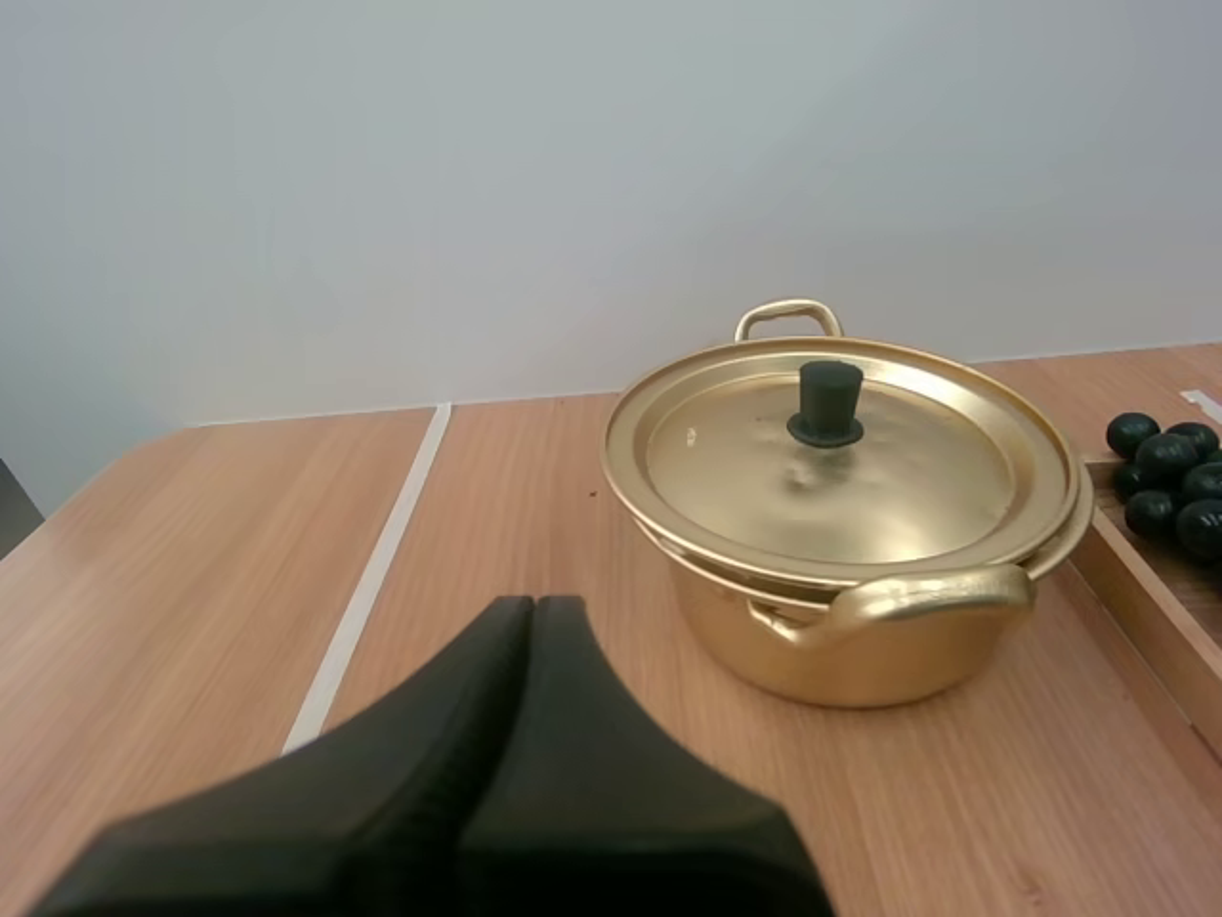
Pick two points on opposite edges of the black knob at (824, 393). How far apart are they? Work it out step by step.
Actual size ≈ 3.1 cm
Opposite edges: (824, 362), (824, 447)
Apparent size = 447 - 362 = 85 px
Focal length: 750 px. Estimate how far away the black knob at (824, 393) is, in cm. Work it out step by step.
Depth = focal length · actual size / apparent size = 750 · 3.1 / 85 = 27.4 cm
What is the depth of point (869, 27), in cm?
38.2
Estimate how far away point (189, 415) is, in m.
0.516
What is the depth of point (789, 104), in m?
0.403
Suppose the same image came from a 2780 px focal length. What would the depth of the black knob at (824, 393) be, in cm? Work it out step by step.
Depth = focal length · actual size / apparent size = 2780 · 3.1 / 85 = 101.4 cm
